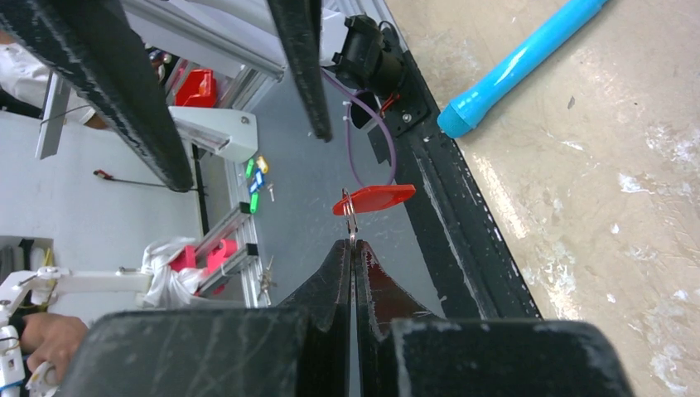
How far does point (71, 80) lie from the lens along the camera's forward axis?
0.313ft

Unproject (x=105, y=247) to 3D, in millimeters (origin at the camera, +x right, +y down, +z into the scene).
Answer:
(-1518, 304, 2238)

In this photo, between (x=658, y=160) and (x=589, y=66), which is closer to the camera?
(x=658, y=160)

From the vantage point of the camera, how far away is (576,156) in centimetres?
39.7

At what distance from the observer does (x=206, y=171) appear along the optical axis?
301.2 cm

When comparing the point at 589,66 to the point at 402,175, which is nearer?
the point at 589,66

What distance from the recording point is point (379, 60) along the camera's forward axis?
529 mm

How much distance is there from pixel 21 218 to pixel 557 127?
2.641m

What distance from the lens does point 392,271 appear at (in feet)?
1.786

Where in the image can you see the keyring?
(377,199)

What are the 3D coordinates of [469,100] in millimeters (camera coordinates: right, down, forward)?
(152, -124, 455)

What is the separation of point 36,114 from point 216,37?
8.373ft

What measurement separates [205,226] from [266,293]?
88.78 inches

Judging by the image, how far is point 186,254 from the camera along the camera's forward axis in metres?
0.963

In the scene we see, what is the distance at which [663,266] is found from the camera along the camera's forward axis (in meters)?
0.331

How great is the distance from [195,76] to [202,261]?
0.636m

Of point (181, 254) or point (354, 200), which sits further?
point (181, 254)

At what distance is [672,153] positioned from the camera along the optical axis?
0.339 m
